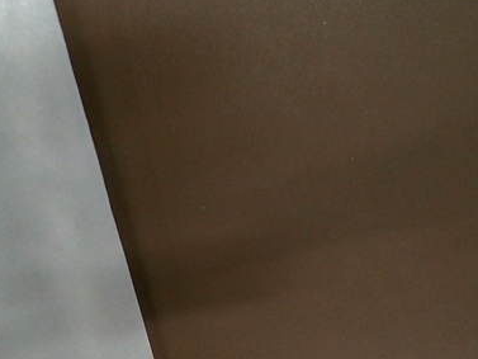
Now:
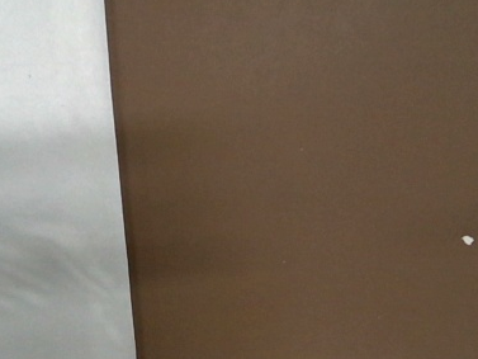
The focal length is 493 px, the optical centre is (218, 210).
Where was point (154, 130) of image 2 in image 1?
out of view
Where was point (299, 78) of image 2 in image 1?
[435, 310]
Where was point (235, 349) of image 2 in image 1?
out of view
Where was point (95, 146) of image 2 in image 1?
out of view
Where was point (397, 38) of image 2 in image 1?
out of view
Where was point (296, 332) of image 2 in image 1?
out of view
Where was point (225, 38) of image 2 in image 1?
[319, 281]
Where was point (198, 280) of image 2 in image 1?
out of view
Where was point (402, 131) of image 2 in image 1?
out of view
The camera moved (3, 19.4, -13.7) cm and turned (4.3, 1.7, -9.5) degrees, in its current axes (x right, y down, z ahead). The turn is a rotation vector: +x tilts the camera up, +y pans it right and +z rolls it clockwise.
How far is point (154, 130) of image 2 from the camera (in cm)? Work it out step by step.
Same point in image 1: out of view, so can't triangulate
Depth ≈ 39.7 cm
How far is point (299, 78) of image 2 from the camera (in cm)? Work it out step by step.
Same point in image 1: (435, 310)
Lens distortion: small
Without the rotation = (435, 310) rotated by (-4.3, -1.7, 9.5) degrees = (400, 381)
Parallax in y = 381 - 78 = 303 px
Pixels from centre = 381 - 210 = 171 px
Depth = (focal length × move down - pixels from centre × move ahead) / parallax = (493 × 19.4 - 171 × (-13.7)) / 303 = (9564.2 - (-2342.7)) / 303 = 11906.9 / 303 = 39.3 cm
